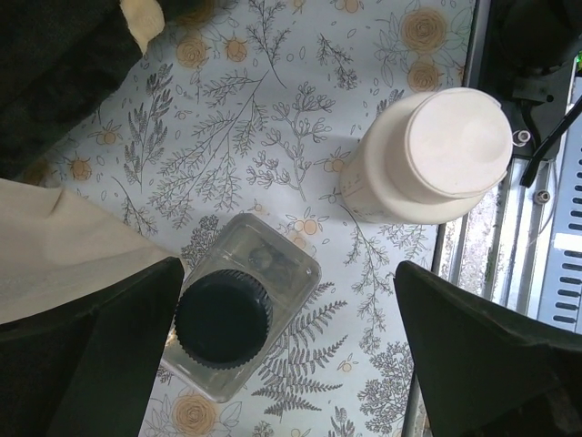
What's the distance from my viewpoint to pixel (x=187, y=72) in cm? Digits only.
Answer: 30.7
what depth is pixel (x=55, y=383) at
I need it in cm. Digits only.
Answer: 7.3
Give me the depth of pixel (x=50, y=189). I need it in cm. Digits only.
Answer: 28.3
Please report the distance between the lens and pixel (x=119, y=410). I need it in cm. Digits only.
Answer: 10.0
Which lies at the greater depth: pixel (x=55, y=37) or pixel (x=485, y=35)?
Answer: pixel (x=485, y=35)
